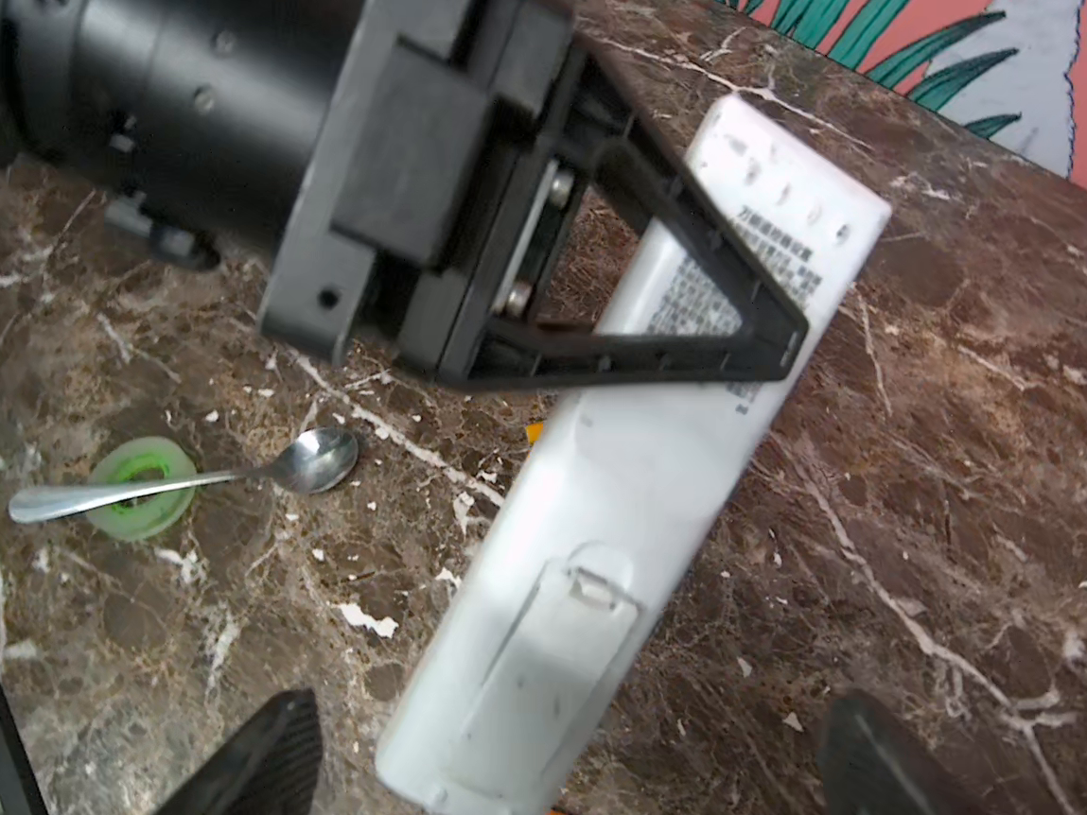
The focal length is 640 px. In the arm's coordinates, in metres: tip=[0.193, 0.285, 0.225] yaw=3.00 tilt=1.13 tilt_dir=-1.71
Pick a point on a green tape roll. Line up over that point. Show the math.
Green tape roll: at (148, 458)
Where the gripper would land: (557, 798)
Offset right in the image ≈ -0.223 m
Offset up in the image ≈ 0.158 m
Image right, in the arm's axes = (cos(yaw), sin(yaw)) = (cos(3.00), sin(3.00)) = (-0.990, 0.141)
Image up, in the arm's axes = (-sin(yaw), cos(yaw)) = (-0.141, -0.990)
Move = offset right · image right + offset up · image up = -0.223 · (-0.990, 0.141) + 0.158 · (-0.141, -0.990) = (0.198, -0.188) m
Target = tip + move = (0.193, 0.285) + (0.198, -0.188) = (0.391, 0.097) m
Distance to move = √(0.198² + (-0.188)²) = 0.273 m
Already lined up (within 0.02 m)? 0.273 ≥ 0.02, so no
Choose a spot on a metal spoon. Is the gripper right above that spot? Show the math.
Metal spoon: at (311, 466)
Where the gripper would land: (557, 798)
Offset right in the image ≈ -0.128 m
Offset up in the image ≈ 0.148 m
Image right, in the arm's axes = (cos(yaw), sin(yaw)) = (cos(3.00), sin(3.00)) = (-0.990, 0.141)
Image up, in the arm's axes = (-sin(yaw), cos(yaw)) = (-0.141, -0.990)
Move = offset right · image right + offset up · image up = -0.128 · (-0.990, 0.141) + 0.148 · (-0.141, -0.990) = (0.106, -0.165) m
Target = tip + move = (0.193, 0.285) + (0.106, -0.165) = (0.299, 0.120) m
Distance to move = √(0.106² + (-0.165)²) = 0.196 m
Lined up (within 0.02 m)? 0.196 ≥ 0.02, so no
